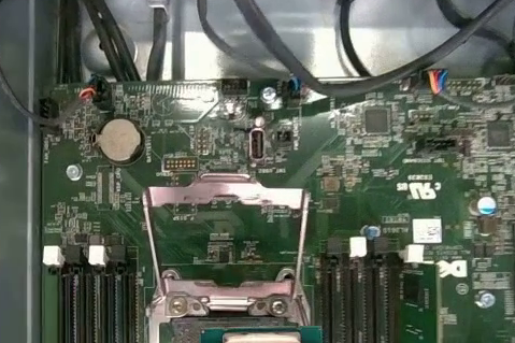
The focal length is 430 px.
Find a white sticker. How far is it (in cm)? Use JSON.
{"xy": [427, 230], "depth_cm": 20.1}
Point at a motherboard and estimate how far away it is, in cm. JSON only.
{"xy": [425, 189], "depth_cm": 20.1}
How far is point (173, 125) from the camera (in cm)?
20.6
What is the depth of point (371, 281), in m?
0.197
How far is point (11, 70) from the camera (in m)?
0.185
